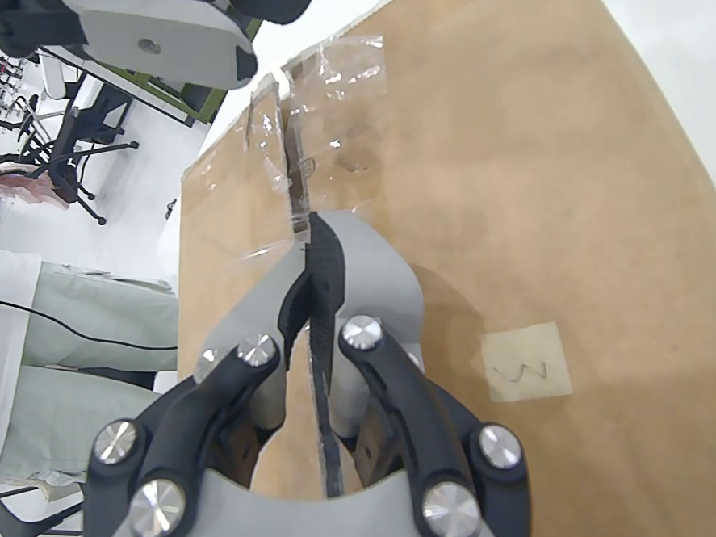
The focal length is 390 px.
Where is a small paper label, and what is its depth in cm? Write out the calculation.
Position in the image: (526, 362)
Opposite edges: (484, 372), (565, 357)
Apparent span = sqrt((565 - 484)^2 + (372 - 357)^2) = 82 px
Real span ≈ 2.1 cm
Depth = focal length * real span / apparent span = 390 * 2.1 / 82 = 10.0 cm
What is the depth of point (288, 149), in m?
0.186
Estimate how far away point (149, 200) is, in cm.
226.9
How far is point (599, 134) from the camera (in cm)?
10.1
